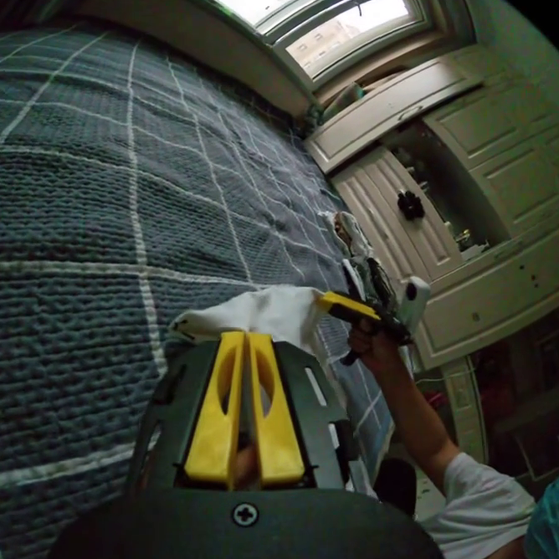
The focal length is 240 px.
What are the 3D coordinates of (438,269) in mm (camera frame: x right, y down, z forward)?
(981, -109, 1307)

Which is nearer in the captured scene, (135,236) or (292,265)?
(135,236)

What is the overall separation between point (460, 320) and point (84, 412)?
5.443 feet

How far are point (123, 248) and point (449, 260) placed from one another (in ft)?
5.304

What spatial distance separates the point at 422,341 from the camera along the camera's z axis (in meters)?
1.310

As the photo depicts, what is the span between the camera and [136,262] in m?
0.215

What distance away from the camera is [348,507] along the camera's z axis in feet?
0.125

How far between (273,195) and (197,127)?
298 millimetres

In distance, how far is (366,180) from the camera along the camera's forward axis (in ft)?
5.229

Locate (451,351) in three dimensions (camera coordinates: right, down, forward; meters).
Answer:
(1.076, 0.371, 1.202)

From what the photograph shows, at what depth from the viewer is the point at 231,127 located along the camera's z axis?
0.815 meters

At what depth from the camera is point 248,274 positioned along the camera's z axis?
0.387 m

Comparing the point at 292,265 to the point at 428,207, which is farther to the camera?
the point at 428,207

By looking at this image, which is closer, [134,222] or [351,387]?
[134,222]

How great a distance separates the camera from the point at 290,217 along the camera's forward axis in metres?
0.737

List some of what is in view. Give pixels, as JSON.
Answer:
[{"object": "white short-sleeve cotton shirt", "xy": [263, 312]}]

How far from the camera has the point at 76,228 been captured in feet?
0.569

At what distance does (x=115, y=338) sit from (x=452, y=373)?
167.9cm
